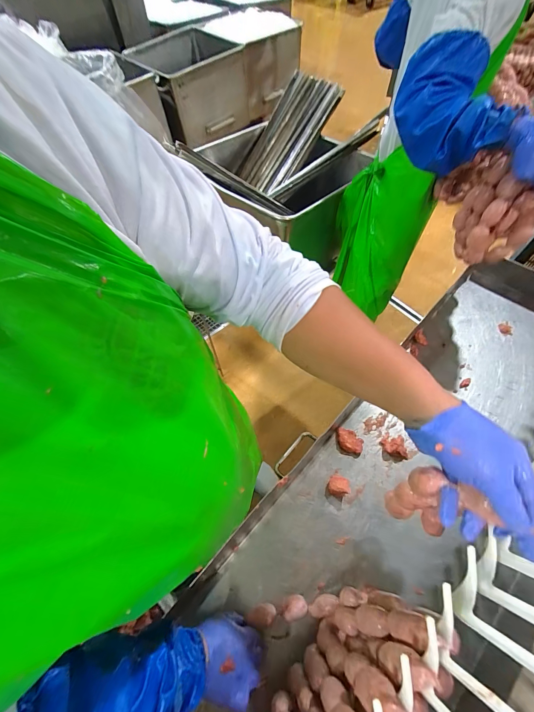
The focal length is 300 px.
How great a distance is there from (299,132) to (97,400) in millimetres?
1608

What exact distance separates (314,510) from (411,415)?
1.395 feet

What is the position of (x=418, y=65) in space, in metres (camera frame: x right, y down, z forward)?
(0.303, -0.581, 0.601)

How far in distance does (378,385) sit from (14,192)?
293 mm

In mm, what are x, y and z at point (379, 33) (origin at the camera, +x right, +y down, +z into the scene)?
(337, -963, 898)

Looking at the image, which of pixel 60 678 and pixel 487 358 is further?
pixel 487 358

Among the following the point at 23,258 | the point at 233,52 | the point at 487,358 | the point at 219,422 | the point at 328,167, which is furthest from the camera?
the point at 233,52

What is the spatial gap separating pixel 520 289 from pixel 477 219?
31.0 centimetres

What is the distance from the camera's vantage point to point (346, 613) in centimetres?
42.0

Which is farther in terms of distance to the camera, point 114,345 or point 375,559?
point 375,559

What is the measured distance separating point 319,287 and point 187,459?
0.21 meters

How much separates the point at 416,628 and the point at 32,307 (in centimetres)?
43.5

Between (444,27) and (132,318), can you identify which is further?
(444,27)

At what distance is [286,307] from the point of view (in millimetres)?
311

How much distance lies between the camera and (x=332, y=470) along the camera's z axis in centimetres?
66.4

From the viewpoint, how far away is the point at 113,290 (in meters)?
0.18

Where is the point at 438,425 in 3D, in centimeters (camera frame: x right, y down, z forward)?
(15.5, 6.2, 27.1)

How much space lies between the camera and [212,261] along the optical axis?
0.864 ft

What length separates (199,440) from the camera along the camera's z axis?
0.28m

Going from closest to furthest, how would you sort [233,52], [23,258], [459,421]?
[23,258] → [459,421] → [233,52]

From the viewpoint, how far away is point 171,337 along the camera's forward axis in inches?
8.82

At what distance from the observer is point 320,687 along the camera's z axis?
0.37 meters

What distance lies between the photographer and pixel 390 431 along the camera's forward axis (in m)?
0.70
